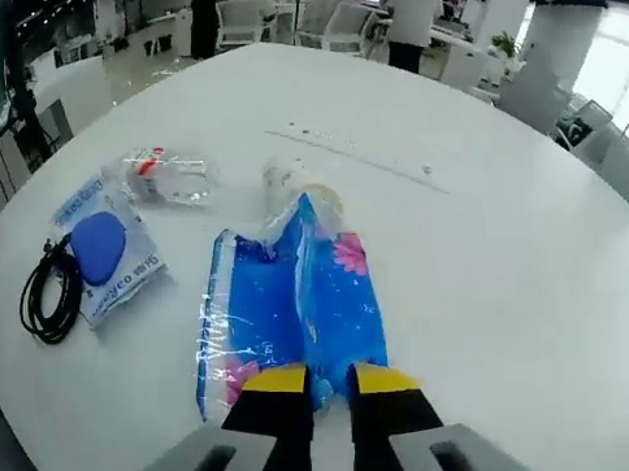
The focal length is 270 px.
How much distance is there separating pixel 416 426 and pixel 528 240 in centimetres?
39.1

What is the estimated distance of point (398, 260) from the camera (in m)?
0.280

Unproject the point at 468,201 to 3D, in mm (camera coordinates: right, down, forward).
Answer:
(224, -51, 355)

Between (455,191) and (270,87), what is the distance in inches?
17.45

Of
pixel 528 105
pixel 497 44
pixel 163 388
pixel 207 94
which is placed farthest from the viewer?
pixel 497 44

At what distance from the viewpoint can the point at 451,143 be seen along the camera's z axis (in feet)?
1.514

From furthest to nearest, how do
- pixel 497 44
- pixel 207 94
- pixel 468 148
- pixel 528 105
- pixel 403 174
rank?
pixel 497 44
pixel 528 105
pixel 207 94
pixel 468 148
pixel 403 174

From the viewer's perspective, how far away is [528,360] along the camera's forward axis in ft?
0.681

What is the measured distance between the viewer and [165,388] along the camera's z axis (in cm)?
17.9

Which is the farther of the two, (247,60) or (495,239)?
(247,60)

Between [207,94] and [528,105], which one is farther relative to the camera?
[528,105]

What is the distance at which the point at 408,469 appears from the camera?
4.5 centimetres

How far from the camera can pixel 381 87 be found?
611 mm

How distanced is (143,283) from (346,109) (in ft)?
1.494

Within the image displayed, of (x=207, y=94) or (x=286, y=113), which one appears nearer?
(x=286, y=113)

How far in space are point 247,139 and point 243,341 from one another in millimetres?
346

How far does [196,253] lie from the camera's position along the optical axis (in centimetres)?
26.6

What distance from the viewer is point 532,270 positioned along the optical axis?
28.5 centimetres

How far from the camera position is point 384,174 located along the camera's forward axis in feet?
1.216

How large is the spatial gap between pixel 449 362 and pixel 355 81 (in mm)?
656

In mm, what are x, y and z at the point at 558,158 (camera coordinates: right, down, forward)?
(730, -245, 561)

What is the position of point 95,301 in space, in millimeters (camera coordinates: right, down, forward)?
(-225, 64, 208)
